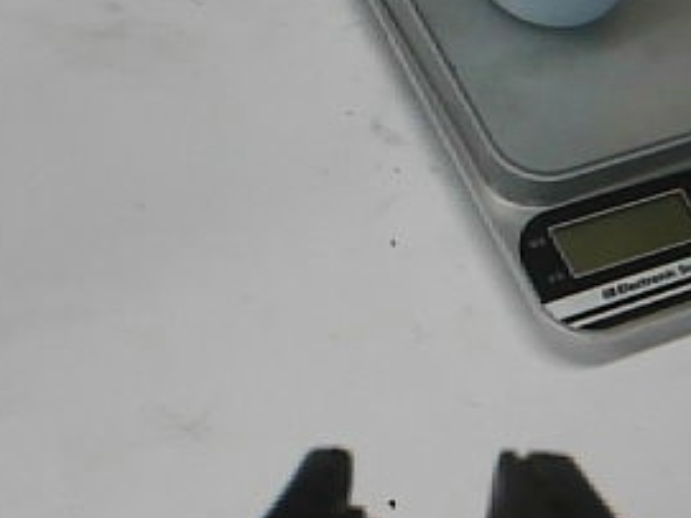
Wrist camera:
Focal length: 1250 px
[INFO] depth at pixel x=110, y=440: 39 centimeters
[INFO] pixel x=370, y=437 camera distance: 40 centimeters
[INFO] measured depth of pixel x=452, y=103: 44 centimeters
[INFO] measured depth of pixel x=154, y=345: 41 centimeters
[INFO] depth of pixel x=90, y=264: 43 centimeters
